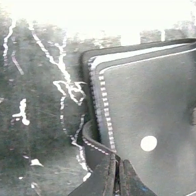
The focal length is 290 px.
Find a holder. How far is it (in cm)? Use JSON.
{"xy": [151, 101], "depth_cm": 17.8}
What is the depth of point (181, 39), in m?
0.183
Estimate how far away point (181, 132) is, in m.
0.192
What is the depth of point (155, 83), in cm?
17.5
